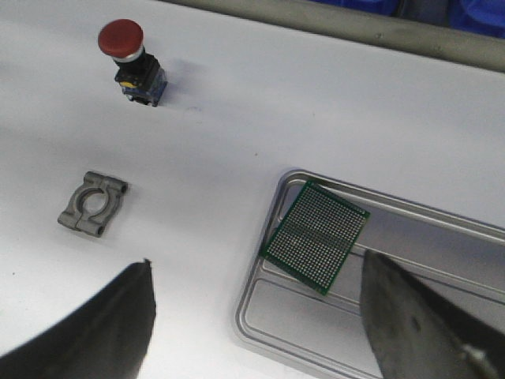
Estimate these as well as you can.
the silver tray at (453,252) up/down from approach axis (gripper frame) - 9 centimeters down
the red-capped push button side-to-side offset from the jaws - 11 centimeters left
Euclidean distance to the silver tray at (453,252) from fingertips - 25 centimeters
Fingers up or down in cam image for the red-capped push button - up
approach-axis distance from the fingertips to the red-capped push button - 25 centimeters
